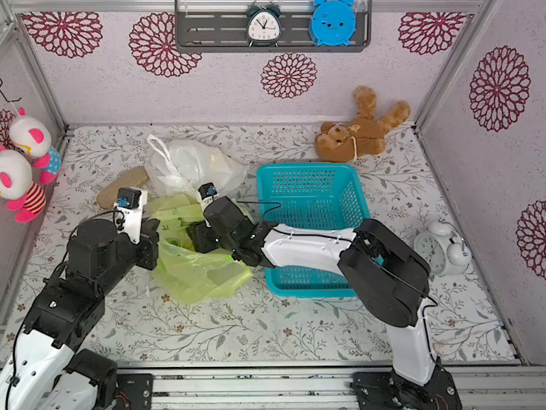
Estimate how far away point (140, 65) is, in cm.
110.8
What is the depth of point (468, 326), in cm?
84.3
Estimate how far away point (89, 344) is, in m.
0.821
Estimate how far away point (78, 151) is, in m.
1.176
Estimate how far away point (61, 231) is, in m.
1.001
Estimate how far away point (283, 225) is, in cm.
68.1
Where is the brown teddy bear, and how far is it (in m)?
(336, 144), 1.075 m
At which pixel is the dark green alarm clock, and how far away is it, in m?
(263, 24), 0.915 m
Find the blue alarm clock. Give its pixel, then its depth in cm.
(332, 18), 91.7 cm
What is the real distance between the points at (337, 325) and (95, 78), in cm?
93.7
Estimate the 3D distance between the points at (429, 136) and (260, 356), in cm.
90.8
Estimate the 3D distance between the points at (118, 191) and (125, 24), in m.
0.574
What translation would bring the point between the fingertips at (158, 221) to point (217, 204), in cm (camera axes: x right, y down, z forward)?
11.6, -3.3, 0.0
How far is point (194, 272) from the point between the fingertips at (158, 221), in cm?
12.3
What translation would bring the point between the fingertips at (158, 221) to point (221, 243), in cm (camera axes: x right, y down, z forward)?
12.4, 5.3, 4.7
